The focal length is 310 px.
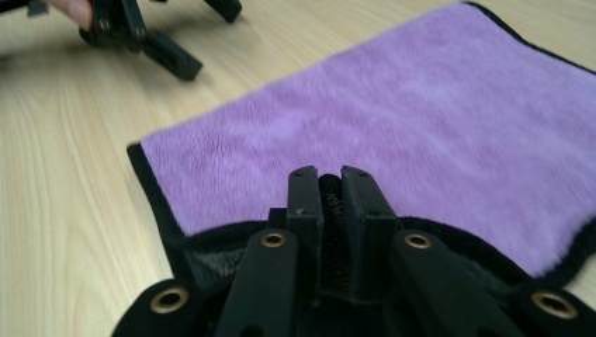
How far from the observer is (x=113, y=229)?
0.579 ft

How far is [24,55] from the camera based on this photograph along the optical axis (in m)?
0.308

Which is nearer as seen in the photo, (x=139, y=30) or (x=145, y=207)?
(x=145, y=207)

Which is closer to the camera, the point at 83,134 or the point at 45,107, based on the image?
the point at 83,134

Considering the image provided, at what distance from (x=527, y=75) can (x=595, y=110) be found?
44 mm

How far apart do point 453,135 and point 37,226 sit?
0.257 metres

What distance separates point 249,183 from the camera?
177 millimetres

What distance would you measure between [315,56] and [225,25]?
0.110 metres

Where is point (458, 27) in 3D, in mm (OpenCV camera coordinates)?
(130, -113, 243)

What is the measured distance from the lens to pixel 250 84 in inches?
9.77

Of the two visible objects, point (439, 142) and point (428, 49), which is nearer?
point (439, 142)

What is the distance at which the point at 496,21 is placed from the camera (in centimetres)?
24.3

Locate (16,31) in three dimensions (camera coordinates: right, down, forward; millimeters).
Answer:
(-315, -153, 341)

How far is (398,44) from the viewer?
9.30 inches

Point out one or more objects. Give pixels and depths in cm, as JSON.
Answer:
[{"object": "towel", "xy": [394, 113], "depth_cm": 20.0}]

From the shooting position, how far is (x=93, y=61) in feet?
0.953

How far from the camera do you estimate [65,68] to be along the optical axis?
287 mm

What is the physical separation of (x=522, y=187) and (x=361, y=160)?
0.086 m
